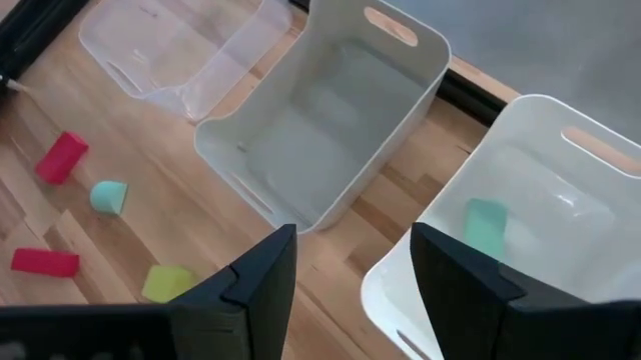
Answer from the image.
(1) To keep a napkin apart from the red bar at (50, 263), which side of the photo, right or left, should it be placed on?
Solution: Right
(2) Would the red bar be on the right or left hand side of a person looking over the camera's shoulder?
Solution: Left
